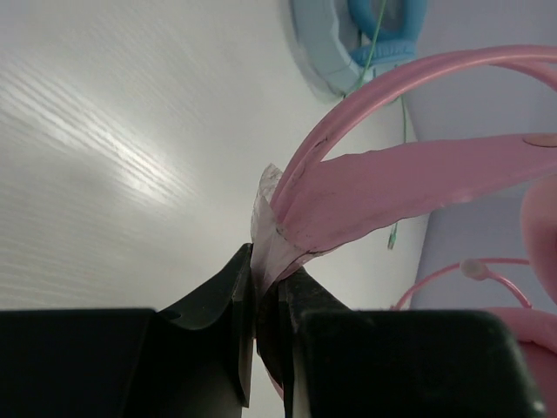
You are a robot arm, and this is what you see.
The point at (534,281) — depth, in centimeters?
It's about 78.5 cm away.
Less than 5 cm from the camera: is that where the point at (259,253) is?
No.
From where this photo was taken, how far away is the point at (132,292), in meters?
About 0.233 m.
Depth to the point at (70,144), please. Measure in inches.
Estimated at 7.5 in.
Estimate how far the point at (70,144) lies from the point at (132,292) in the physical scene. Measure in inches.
Estimated: 4.1 in.
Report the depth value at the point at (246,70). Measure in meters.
0.300 m from the camera.
